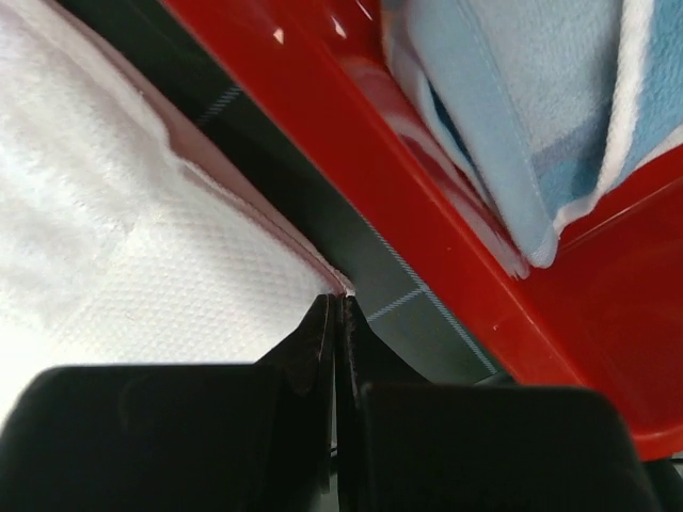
> How far do you reckon the surface at (666, 153) is from the surface at (553, 252)? Roughly is fine. Reply in plain English.
The direct distance between the surface at (666, 153) and the surface at (553, 252) works out to 5 centimetres.
> Estimate how far from the lens the surface at (602, 161) is. Roughly is fine. Reply in plain English.
The surface at (602, 161) is at a depth of 12 centimetres.
> how far apart the surface at (205, 52) and the surface at (530, 190)
Roughly is fine. Reply in plain English.
A string stretched from the surface at (205, 52) to the surface at (530, 190) would measure 11 centimetres.
> Determine the distance from the surface at (602, 161) to the surface at (186, 353). Roughly is fine. Reply in plain English.
distance from the surface at (602, 161) to the surface at (186, 353) is roughly 18 centimetres
> From where the camera stands, is the surface at (503, 89) or the surface at (186, 353) closer? Reply in plain English.
Looking at the surface at (503, 89) and the surface at (186, 353), what sits nearer the lens is the surface at (503, 89).
